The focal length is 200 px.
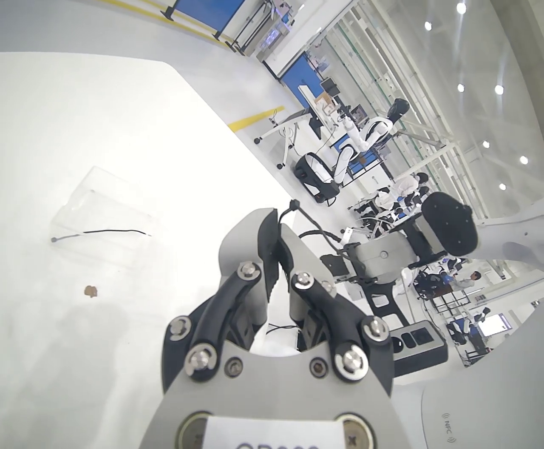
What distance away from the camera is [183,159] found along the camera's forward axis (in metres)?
0.420

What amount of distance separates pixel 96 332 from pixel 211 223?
0.766ft

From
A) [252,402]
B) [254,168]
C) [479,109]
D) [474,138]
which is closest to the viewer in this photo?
[252,402]

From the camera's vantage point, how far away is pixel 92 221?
0.239 metres

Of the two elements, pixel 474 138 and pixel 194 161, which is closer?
pixel 194 161

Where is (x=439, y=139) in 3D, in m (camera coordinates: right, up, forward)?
(3.986, 2.099, 4.801)

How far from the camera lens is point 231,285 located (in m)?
0.082

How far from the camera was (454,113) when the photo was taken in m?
4.333

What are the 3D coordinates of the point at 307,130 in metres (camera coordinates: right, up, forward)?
(0.663, 2.094, 4.473)

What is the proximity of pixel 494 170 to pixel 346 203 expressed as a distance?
144.56 inches

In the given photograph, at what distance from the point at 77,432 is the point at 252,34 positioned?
579.0 centimetres

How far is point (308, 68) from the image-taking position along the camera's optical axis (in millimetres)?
4919

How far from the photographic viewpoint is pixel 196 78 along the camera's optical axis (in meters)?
2.178

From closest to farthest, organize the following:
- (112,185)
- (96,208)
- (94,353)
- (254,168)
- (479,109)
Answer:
1. (94,353)
2. (96,208)
3. (112,185)
4. (254,168)
5. (479,109)

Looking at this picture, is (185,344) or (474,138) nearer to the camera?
(185,344)

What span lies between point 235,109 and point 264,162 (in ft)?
2.840

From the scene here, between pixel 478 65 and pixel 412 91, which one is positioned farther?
pixel 412 91

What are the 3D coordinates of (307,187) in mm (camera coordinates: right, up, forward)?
(432, 517, 2841)

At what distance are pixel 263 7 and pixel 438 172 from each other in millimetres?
5384

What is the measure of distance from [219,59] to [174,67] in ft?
5.062

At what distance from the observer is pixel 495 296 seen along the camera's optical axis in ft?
12.743

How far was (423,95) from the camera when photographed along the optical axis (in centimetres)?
454.6

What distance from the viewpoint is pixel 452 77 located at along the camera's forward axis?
3822 mm
